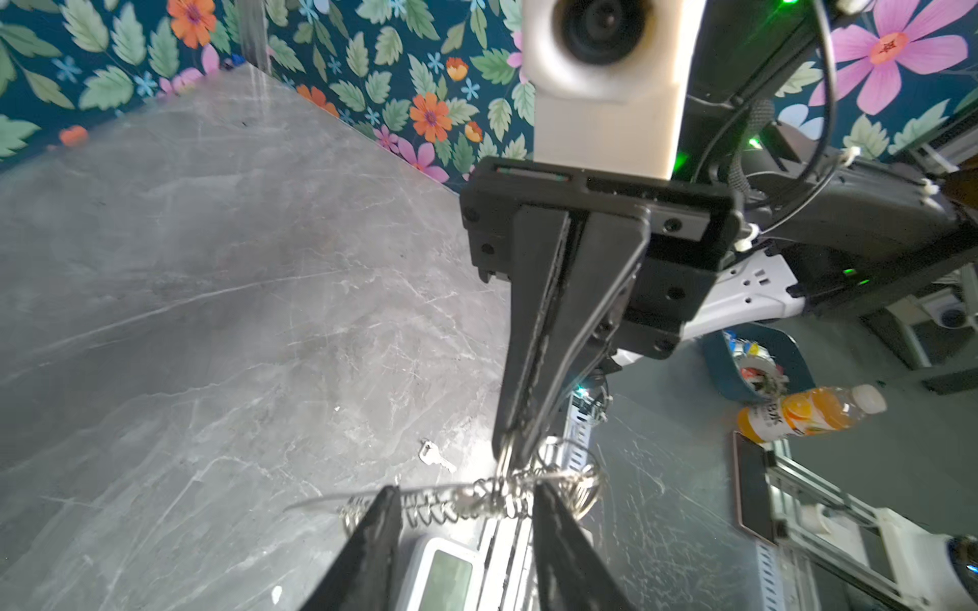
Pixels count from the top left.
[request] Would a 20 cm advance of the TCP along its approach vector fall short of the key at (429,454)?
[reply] Yes
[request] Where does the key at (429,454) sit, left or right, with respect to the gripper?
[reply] Left
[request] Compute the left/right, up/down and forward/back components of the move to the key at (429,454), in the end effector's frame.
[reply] 4.8 cm left / 27.3 cm down / 26.0 cm forward
